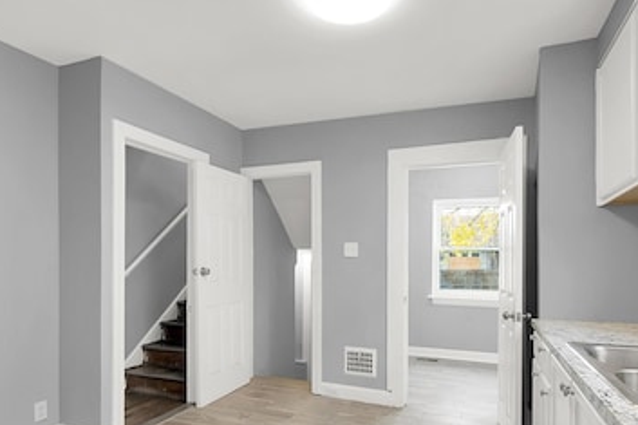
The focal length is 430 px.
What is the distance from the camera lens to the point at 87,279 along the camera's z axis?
2764 millimetres

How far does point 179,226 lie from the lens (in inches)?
197

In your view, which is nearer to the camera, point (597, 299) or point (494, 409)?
point (597, 299)

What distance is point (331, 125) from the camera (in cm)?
397

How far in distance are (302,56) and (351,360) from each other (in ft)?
7.88

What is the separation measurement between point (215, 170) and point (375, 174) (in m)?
1.35

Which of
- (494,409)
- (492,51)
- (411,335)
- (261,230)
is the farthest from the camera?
(411,335)

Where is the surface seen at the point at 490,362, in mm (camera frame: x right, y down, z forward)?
(2087, 1832, 4844)

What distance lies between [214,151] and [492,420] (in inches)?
126

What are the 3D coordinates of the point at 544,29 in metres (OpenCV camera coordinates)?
(1.25, -0.96, 2.48)

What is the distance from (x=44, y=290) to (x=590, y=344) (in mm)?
3071

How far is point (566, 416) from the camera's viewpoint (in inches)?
55.3

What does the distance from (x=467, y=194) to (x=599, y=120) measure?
307 cm

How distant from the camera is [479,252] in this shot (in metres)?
5.27

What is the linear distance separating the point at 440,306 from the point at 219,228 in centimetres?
305

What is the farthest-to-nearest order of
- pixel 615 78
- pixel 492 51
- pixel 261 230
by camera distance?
pixel 261 230
pixel 492 51
pixel 615 78

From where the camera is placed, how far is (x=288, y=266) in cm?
474

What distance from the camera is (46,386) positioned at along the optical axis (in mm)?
2670

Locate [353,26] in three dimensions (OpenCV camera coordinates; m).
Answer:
(0.20, -0.97, 2.50)

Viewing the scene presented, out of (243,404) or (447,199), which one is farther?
(447,199)

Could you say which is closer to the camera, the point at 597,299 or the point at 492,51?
the point at 597,299

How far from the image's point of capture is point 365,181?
3.75 m

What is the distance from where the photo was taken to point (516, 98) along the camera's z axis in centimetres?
338
